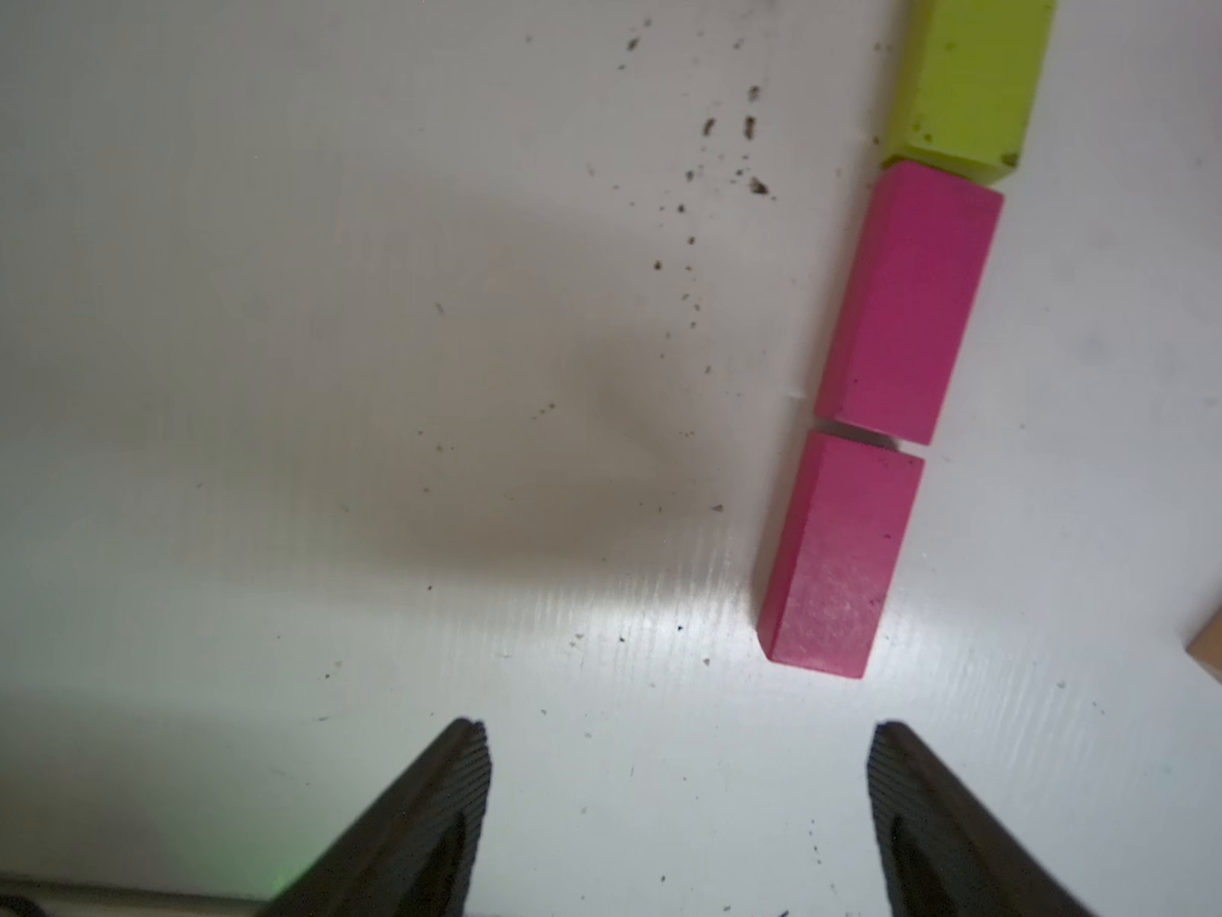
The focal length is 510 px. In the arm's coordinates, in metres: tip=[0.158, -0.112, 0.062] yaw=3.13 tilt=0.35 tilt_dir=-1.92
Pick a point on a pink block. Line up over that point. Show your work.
Pink block: at (854, 494)
Where the gripper would land: (660, 614)
Error right in the picture ≈ 0.050 m
Error up in the picture ≈ 0.035 m
Picture right, in the arm's axes = (cos(yaw), sin(yaw)) = (cos(3.13), sin(3.13)) = (-1.000, 0.012)
Picture up, in the arm's axes = (-sin(yaw), cos(yaw)) = (-0.012, -1.000)
Move = error right × picture right + error up × picture up = 0.050 × (-1.000, 0.012) + 0.035 × (-0.012, -1.000) = (-0.050, -0.034) m
New position = tip + move = (0.158, -0.112) + (-0.050, -0.034) = (0.108, -0.146) m
Length of the move = √((-0.050)² + (-0.034)²) = 0.060 m
Lined up already (within 0.02 m)? 0.060 ≥ 0.02, so no
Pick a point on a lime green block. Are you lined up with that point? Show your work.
Lime green block: at (976, 43)
Where the gripper would land: (660, 614)
Error right in the picture ≈ 0.072 m
Error up in the picture ≈ 0.135 m
Picture right, in the arm's axes = (cos(yaw), sin(yaw)) = (cos(3.13), sin(3.13)) = (-1.000, 0.012)
Picture up, in the arm's axes = (-sin(yaw), cos(yaw)) = (-0.012, -1.000)
Move = error right × picture right + error up × picture up = 0.072 × (-1.000, 0.012) + 0.135 × (-0.012, -1.000) = (-0.074, -0.134) m
New position = tip + move = (0.158, -0.112) + (-0.074, -0.134) = (0.084, -0.246) m
Length of the move = √((-0.074)² + (-0.134)²) = 0.153 m
Lined up (within 0.02 m)? 0.153 ≥ 0.02, so no
